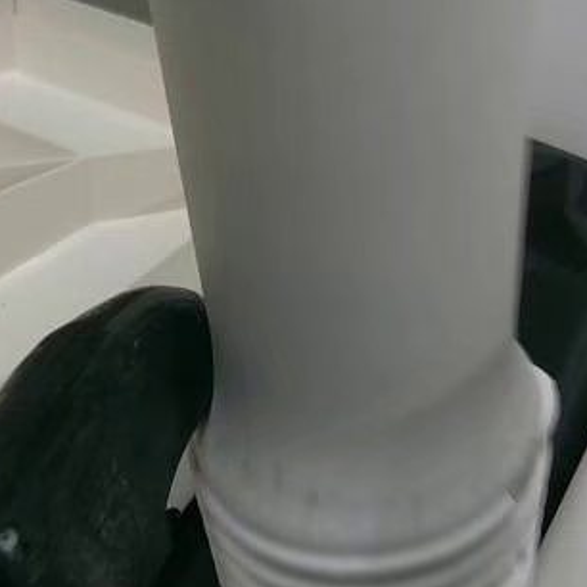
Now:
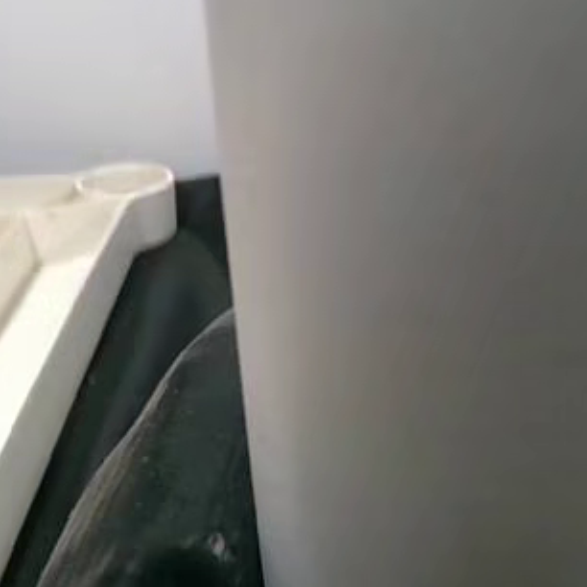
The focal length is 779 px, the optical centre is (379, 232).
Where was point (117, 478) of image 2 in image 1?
on the gripper
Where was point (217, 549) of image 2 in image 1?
on the gripper
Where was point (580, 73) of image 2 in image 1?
out of view
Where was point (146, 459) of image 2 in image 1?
on the gripper
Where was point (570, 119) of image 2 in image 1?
out of view
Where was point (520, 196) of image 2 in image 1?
out of view
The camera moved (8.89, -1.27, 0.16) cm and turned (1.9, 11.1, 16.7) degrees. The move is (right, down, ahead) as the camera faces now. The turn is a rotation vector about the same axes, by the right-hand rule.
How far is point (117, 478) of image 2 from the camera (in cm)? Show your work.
Match in image 1: it moves with the camera, so can't triangulate
Depth by eye ~ 6.2 cm
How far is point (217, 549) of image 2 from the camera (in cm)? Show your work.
Match in image 1: it moves with the camera, so can't triangulate
Depth by eye ~ 5.5 cm
